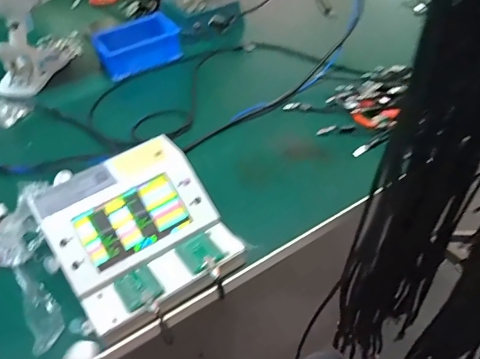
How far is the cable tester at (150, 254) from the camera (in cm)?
45.2
